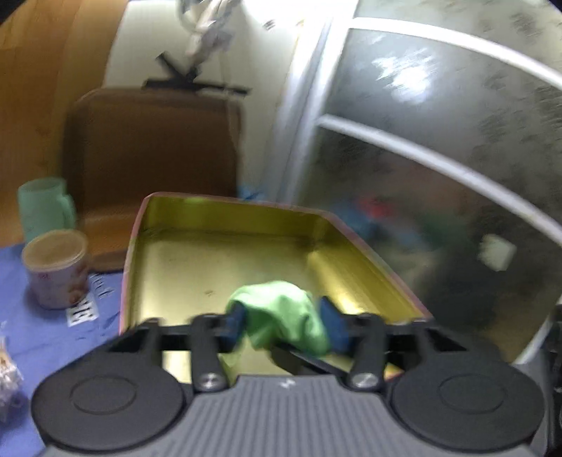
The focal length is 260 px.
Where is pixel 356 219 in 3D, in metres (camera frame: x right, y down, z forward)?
(0.154, -0.048, 0.572)

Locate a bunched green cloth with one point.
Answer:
[281,313]

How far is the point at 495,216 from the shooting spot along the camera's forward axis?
36.4 centimetres

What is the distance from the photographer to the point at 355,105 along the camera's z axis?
1.681 feet

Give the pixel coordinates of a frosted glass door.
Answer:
[439, 176]

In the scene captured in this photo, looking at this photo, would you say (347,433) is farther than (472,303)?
No

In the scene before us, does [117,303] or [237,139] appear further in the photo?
[237,139]

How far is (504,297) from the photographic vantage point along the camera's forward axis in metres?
0.369

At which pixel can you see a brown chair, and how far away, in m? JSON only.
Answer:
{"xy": [155, 158], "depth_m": 0.403}

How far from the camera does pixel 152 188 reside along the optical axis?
1.384 ft

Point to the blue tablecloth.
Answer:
(53,338)

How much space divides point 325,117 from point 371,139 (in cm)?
13.3

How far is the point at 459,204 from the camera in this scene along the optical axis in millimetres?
410

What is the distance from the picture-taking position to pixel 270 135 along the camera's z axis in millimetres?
616

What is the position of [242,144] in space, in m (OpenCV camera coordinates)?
(-0.105, -0.226, 0.576)

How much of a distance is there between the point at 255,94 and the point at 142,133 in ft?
0.908

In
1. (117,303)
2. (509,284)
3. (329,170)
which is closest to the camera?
(117,303)

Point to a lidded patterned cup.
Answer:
(56, 271)

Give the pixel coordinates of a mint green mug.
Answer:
(44, 207)

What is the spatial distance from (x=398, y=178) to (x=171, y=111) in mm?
451

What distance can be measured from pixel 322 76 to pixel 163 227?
1.624 ft

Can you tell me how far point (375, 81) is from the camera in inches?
18.37

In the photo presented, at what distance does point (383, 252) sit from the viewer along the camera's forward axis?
543mm
